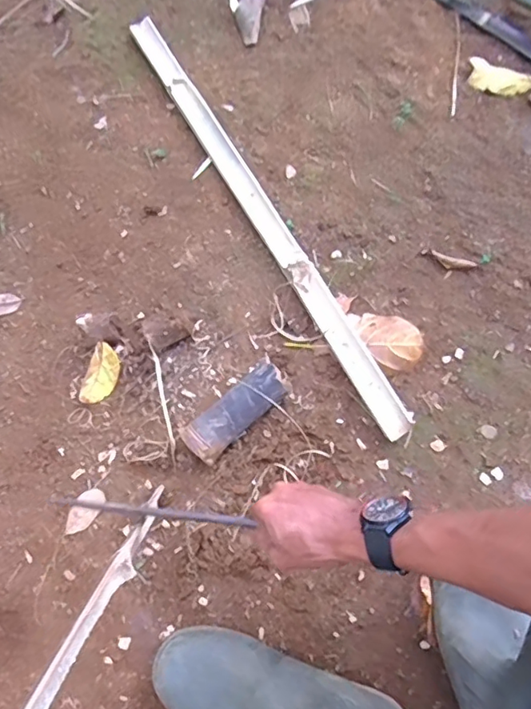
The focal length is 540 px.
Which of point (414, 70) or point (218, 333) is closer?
point (218, 333)

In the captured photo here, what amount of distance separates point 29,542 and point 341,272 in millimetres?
518

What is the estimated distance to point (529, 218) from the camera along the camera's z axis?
2.475ft

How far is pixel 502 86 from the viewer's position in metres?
0.833

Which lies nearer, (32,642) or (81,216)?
(32,642)

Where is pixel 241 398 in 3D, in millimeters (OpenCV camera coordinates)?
(-28, 53, 645)

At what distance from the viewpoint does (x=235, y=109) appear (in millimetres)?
874

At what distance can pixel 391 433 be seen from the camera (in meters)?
0.644

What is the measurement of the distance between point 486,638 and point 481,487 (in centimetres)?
16.3

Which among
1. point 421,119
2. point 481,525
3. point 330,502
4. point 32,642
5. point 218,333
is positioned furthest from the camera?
point 421,119

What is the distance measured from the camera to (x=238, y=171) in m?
0.806

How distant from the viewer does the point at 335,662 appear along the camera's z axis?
0.575m

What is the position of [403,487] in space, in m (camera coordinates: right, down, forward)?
(0.163, 0.157, 0.640)

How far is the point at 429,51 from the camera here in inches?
34.08

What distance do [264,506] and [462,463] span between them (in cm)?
28.5

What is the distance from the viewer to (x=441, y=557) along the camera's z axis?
37.9 centimetres

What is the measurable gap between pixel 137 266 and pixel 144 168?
173mm

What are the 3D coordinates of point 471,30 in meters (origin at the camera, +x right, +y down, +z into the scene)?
(0.340, -0.535, 0.896)

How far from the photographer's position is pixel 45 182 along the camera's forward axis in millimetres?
841

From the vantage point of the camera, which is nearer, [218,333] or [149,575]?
[149,575]

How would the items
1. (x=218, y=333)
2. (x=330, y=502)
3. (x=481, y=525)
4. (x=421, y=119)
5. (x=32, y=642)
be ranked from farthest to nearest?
(x=421, y=119)
(x=218, y=333)
(x=32, y=642)
(x=330, y=502)
(x=481, y=525)

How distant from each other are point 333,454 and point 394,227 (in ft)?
1.088

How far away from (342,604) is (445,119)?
68.6 centimetres
